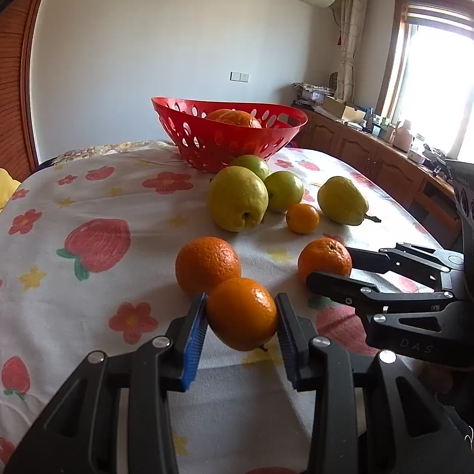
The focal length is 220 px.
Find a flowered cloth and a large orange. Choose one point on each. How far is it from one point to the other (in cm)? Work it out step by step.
Flowered cloth: at (73, 270), depth ≈ 15.3 cm
Large orange: at (241, 311), depth ≈ 9.7 cm
Offset in the image plane ≈ 14.7 cm
Depth offset = 15.3 − 9.7 = 5.6 cm
Total distance = √(offset in the image plane² + depth offset²) = √(14.7² + 5.6²) = 15.7 cm
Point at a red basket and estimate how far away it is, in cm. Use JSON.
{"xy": [207, 143], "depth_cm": 25.4}
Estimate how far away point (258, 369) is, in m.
0.126
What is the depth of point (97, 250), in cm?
17.5
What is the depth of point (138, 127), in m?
1.639
